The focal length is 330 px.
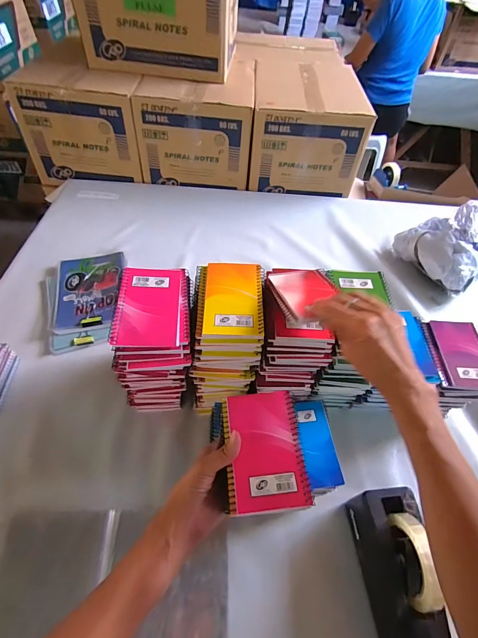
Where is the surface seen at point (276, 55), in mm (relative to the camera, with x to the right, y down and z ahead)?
(141, -982, 1213)

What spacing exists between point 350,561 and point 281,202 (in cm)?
96.6

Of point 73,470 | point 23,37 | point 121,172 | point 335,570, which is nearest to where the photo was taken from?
point 335,570

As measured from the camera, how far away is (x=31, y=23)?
5.992ft

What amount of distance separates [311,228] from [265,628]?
0.92 metres

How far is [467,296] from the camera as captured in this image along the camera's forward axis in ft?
3.66

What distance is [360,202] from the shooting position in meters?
1.09

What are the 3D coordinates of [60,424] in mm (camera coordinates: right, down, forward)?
(-327, 193, 604)

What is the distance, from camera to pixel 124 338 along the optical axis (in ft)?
1.34

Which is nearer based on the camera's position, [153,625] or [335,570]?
[153,625]

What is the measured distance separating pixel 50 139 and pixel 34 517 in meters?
1.04

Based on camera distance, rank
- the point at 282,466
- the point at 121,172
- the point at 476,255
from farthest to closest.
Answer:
the point at 121,172, the point at 476,255, the point at 282,466

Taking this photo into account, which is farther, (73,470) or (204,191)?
(204,191)

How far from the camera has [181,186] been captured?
1118mm

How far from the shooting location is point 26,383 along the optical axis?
0.64 metres

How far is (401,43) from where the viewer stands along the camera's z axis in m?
1.67

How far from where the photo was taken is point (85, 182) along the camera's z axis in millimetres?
1102

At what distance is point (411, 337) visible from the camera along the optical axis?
576 millimetres

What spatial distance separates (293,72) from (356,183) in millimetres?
491

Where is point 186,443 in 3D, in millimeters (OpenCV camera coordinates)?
(-94, 224, 591)

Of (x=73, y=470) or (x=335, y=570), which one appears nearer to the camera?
(x=335, y=570)

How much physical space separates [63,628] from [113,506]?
234 mm

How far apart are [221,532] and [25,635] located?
27.0 centimetres
